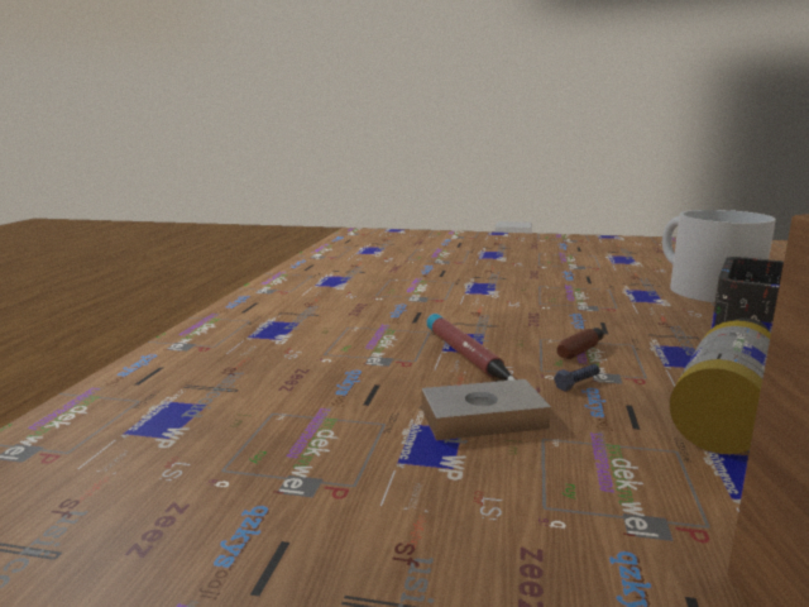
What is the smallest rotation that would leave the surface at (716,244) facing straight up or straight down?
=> 90 degrees
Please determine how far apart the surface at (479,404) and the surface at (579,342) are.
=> 0.129 m
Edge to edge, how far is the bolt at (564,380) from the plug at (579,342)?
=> 0.025 m
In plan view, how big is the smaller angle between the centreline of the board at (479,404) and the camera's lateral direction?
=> 11 degrees
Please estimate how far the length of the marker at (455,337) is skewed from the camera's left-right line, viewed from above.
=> 69 degrees
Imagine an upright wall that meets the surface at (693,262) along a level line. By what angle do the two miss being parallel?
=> 0 degrees
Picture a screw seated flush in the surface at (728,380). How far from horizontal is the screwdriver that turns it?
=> 0 degrees
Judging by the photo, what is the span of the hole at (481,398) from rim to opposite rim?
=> 0.019 m
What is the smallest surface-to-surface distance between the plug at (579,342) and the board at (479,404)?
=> 0.074 m
